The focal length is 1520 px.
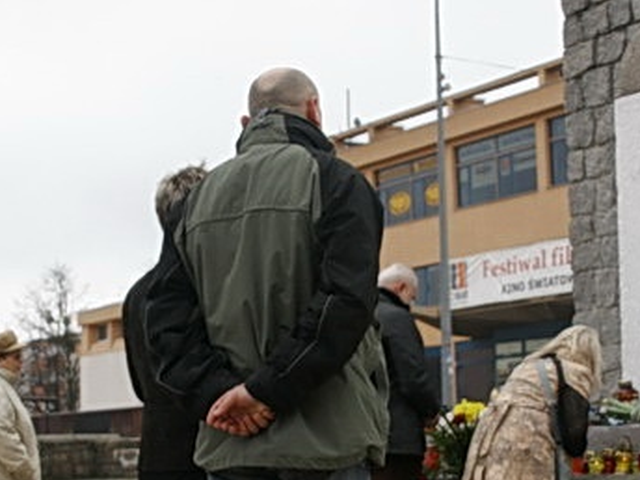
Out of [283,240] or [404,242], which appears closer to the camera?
[283,240]

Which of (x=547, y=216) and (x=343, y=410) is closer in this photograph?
(x=343, y=410)

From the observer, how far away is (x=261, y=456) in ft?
12.3

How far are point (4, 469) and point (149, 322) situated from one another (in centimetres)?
540

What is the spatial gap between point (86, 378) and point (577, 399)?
63.2 metres

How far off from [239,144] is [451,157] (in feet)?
140

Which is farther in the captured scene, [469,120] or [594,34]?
[469,120]

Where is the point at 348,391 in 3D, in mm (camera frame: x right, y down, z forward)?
(72, 380, 3810)

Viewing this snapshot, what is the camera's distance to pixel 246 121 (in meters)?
4.35

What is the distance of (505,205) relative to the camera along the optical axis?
1723 inches

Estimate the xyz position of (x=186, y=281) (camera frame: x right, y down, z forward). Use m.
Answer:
(-0.36, 0.11, 4.13)

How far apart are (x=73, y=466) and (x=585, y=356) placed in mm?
16382

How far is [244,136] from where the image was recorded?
4.22 m

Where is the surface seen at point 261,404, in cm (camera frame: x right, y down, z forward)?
(-14, 40, 373)

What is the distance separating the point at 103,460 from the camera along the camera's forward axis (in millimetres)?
23204

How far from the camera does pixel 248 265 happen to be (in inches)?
153

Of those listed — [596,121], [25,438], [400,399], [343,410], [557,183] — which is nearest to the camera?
[343,410]

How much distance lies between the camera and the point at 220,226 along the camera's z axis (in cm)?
397

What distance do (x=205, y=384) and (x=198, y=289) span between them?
303 millimetres

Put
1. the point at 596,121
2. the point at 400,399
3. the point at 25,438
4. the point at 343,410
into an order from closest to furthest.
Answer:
the point at 343,410 < the point at 400,399 < the point at 25,438 < the point at 596,121

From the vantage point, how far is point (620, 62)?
33.3ft

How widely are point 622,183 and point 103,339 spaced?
67.7 m

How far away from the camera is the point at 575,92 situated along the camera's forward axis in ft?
37.7
